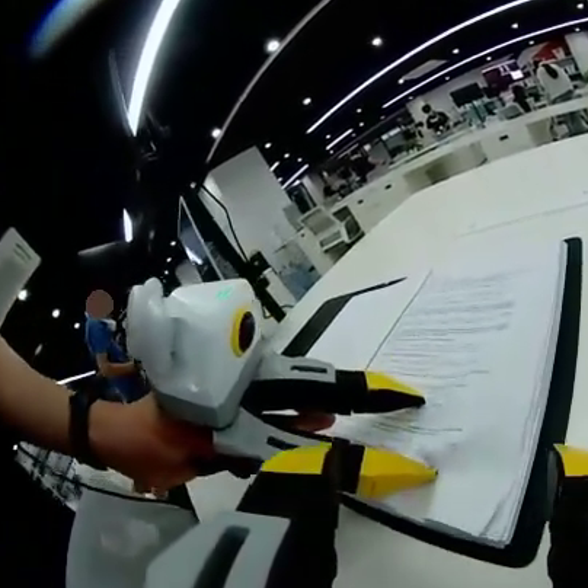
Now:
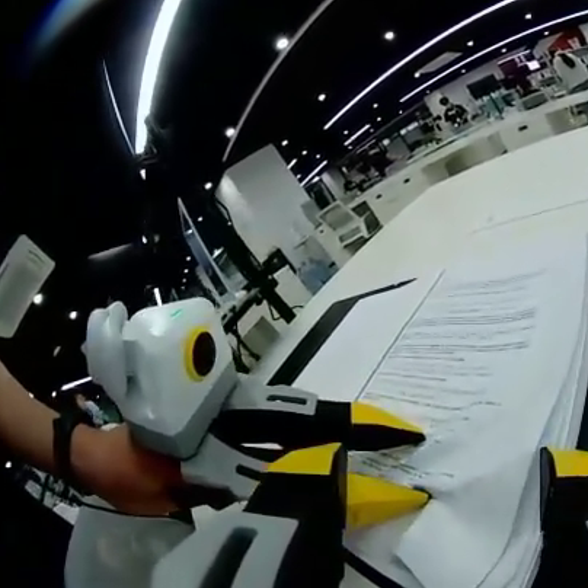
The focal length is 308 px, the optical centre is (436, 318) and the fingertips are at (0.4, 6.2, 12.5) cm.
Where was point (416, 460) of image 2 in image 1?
[420, 419]
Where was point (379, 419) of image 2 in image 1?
[389, 385]
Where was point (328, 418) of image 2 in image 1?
[346, 384]
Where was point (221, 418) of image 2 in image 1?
[251, 389]
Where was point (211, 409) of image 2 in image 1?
[244, 382]
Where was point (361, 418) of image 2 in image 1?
[375, 384]
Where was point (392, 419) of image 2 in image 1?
[399, 386]
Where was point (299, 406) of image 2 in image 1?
[320, 375]
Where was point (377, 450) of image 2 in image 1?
[384, 413]
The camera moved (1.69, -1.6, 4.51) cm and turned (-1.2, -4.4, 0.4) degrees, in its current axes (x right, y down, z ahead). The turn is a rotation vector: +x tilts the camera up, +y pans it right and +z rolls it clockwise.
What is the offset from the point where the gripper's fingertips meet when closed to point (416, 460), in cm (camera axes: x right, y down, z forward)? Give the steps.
In image 1: (420, 419)
Lens distortion: too large to triangulate
Estimated depth ~ 17.2 cm
Right of the camera ~ -1.2 cm
Down from the camera ~ 8.6 cm
From the fingertips = (right, down, depth) - fingertips = (-1.2, 8.6, 17.2) - (0.4, 6.2, 12.5) = (-1.6, 2.4, 4.7) cm
If I closed now, would that point be between the fingertips? no
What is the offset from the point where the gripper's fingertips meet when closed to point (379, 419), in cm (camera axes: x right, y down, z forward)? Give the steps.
In image 1: (389, 385)
Lens distortion: too large to triangulate
Estimated depth ~ 18.2 cm
Right of the camera ~ -3.5 cm
Down from the camera ~ 6.3 cm
From the fingertips = (right, down, depth) - fingertips = (-3.5, 6.3, 18.2) - (0.4, 6.2, 12.5) = (-3.9, 0.1, 5.7) cm
If I closed now, would that point be between the fingertips? no
